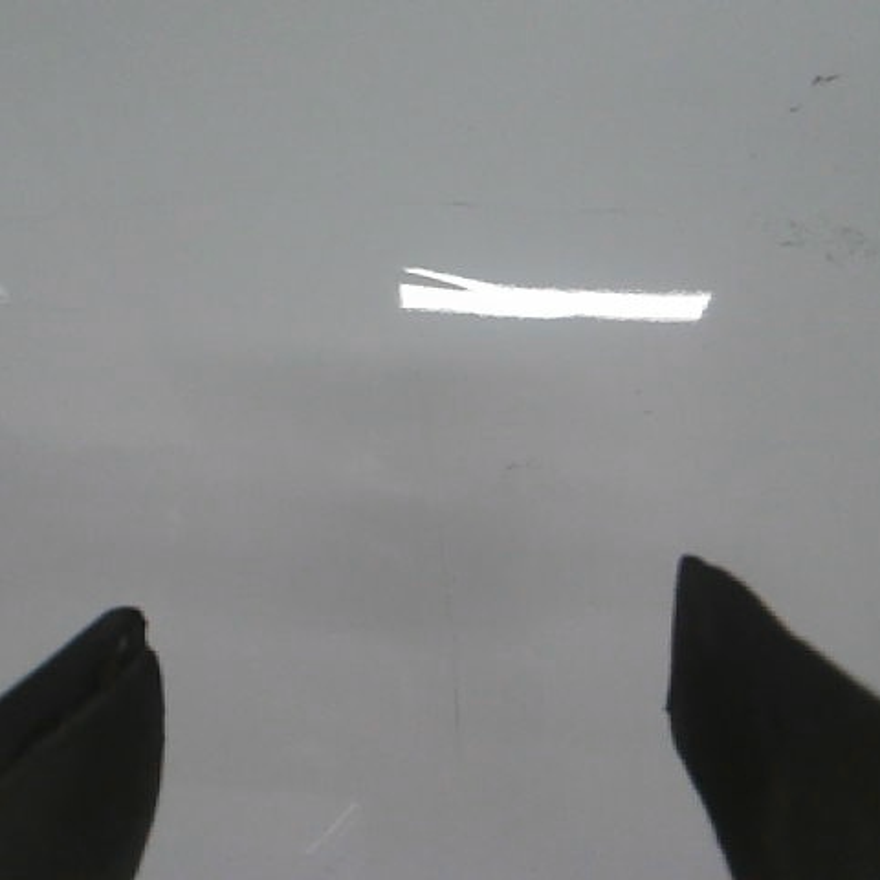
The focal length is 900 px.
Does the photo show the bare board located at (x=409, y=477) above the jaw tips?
yes

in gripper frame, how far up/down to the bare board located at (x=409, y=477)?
down by 2.8 inches

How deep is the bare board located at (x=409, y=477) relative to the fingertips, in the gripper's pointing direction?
8.6 inches

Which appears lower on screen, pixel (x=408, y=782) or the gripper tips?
pixel (x=408, y=782)

